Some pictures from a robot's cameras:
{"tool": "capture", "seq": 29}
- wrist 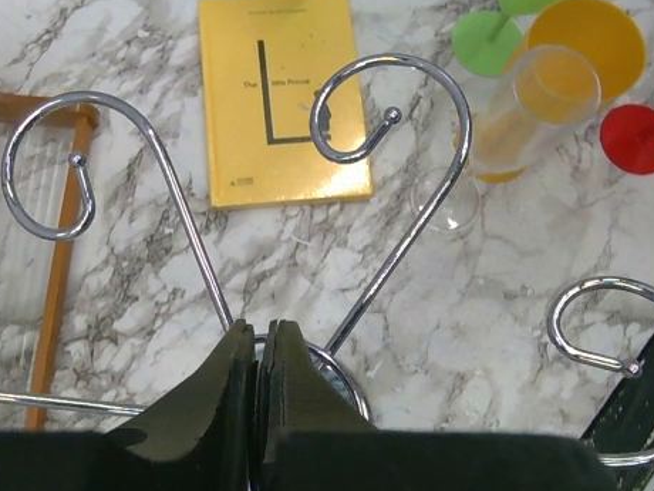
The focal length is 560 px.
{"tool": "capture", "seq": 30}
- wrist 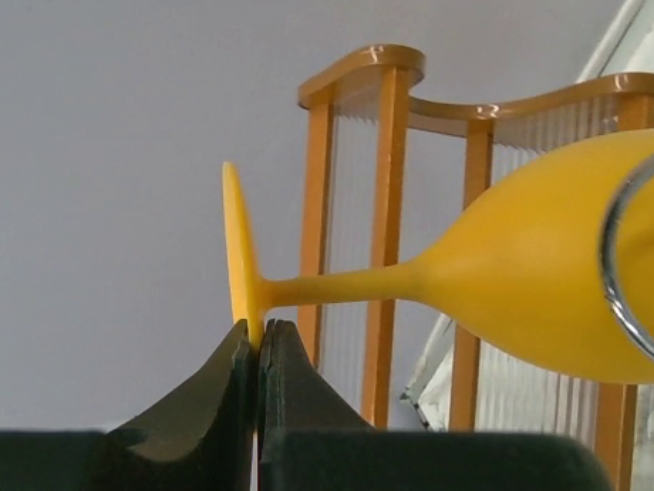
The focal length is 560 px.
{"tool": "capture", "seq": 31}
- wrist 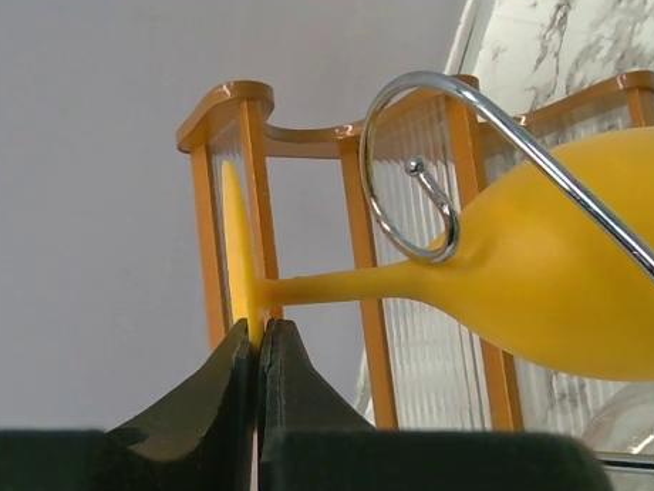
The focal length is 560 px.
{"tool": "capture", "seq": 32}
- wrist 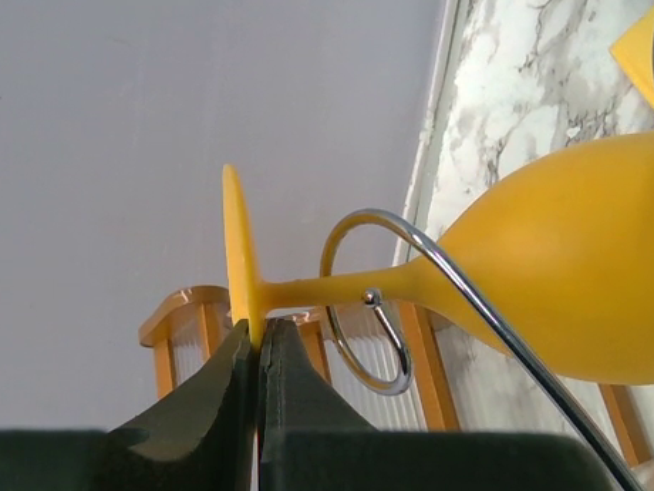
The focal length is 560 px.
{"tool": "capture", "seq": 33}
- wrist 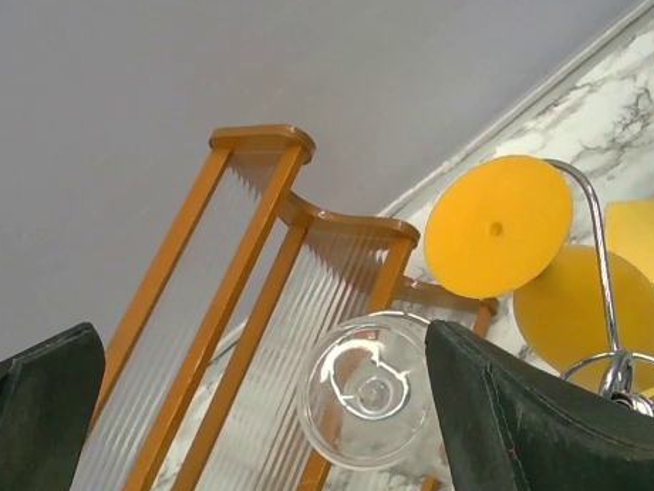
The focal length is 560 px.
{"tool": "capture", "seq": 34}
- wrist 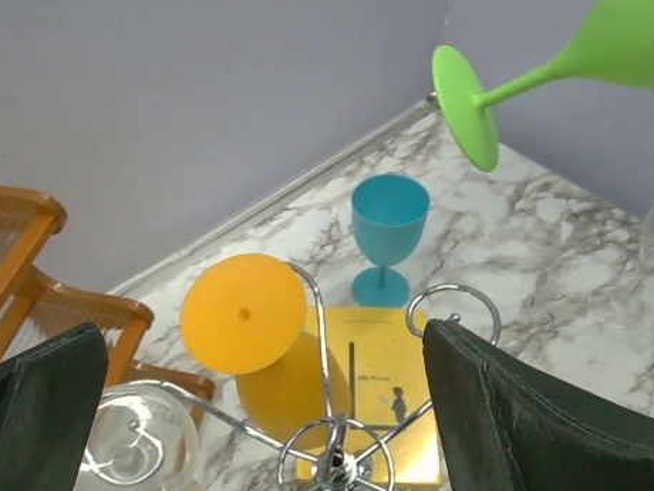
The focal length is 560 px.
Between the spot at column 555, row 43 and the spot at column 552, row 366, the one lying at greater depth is the spot at column 555, row 43.
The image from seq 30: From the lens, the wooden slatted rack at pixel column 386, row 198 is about 29 cm away.
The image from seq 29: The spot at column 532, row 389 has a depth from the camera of 50 cm.
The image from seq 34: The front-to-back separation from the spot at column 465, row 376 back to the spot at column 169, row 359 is 55 cm.
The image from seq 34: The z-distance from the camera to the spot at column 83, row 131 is 59 cm.
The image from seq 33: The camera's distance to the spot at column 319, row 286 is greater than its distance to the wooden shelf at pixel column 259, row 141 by 15 cm.
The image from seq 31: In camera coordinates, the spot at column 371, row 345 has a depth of 45 cm.
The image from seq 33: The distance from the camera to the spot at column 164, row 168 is 59 cm.
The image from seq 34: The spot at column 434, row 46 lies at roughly 96 cm from the camera.
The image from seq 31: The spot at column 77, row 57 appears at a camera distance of 43 cm.
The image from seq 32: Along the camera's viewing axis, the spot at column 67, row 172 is 44 cm out.
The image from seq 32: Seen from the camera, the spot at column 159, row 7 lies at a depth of 45 cm.
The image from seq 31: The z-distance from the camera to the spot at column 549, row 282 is 15 cm.
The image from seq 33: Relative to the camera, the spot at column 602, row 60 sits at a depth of 72 cm.
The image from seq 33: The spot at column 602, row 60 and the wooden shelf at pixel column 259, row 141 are 49 cm apart.
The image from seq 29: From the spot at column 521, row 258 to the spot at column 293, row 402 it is 48 cm.
